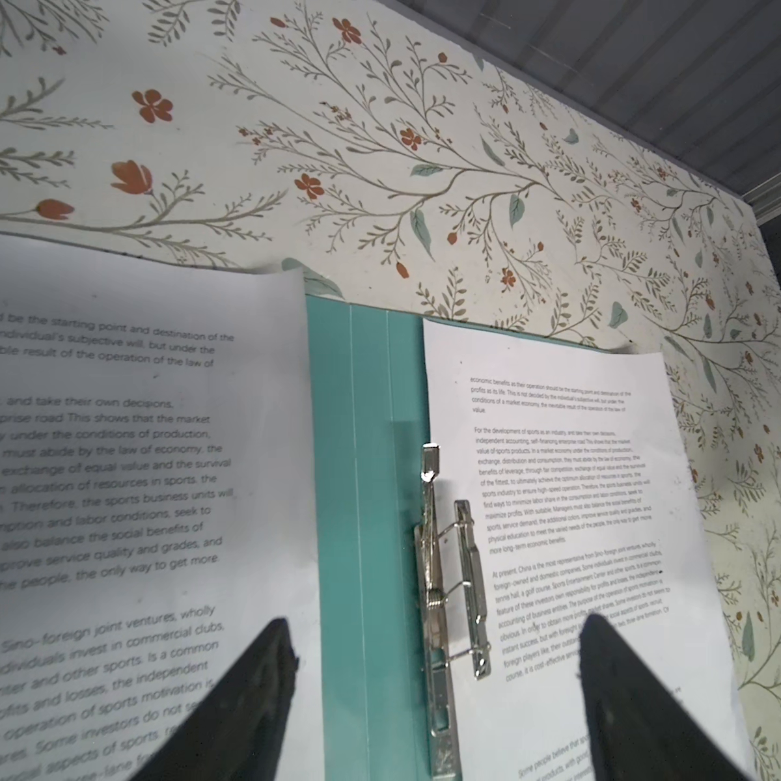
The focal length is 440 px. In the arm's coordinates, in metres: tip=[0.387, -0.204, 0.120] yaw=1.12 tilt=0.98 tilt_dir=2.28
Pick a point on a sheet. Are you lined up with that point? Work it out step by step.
Sheet: at (64, 416)
Where the gripper would land if lowered vertically: (304, 621)
Gap right in the image: about -0.091 m
Gap up in the image: about 0.064 m
Image right, in the arm's axes = (cos(yaw), sin(yaw)) = (cos(1.12), sin(1.12)) = (0.436, 0.900)
Image up, in the arm's axes = (-sin(yaw), cos(yaw)) = (-0.900, 0.436)
Move = gap right * image right + gap up * image up = -0.091 * (0.436, 0.900) + 0.064 * (-0.900, 0.436) = (-0.097, -0.054) m
Goal = tip + move = (0.387, -0.204) + (-0.097, -0.054) = (0.290, -0.258) m
Distance to move = sqrt((-0.097)^2 + (-0.054)^2) = 0.111 m
Lined up (within 0.02 m)? 0.111 >= 0.02, so no
